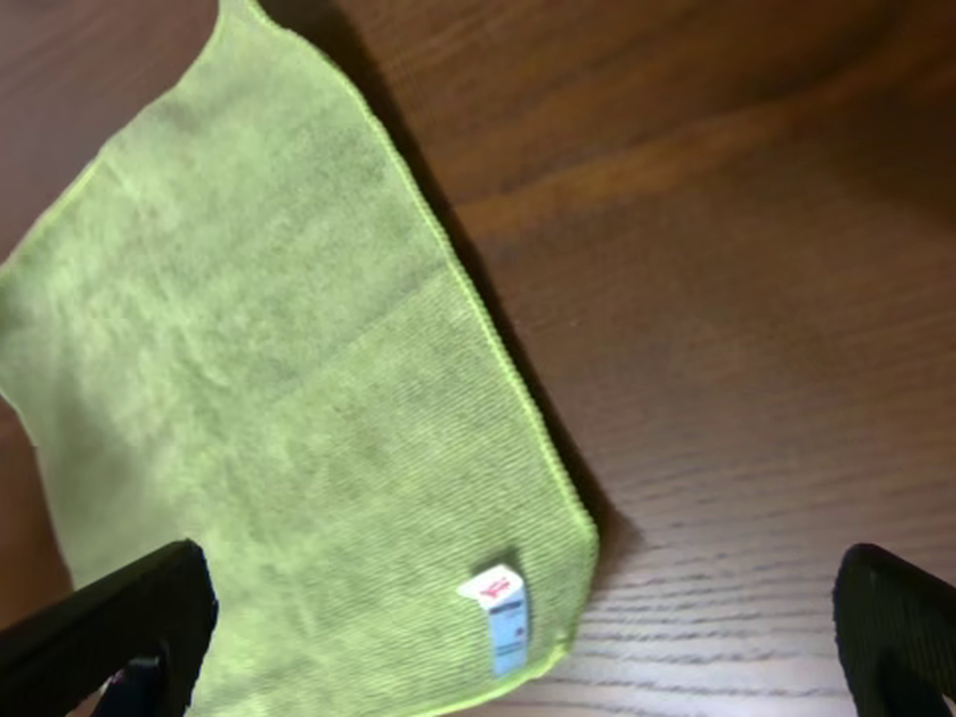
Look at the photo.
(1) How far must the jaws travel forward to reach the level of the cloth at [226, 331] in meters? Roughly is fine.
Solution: 0.20 m
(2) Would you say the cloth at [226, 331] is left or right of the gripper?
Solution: Left
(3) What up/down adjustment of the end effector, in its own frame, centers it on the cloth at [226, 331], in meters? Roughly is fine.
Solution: 0.04 m down
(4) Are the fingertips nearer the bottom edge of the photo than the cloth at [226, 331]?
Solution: Yes
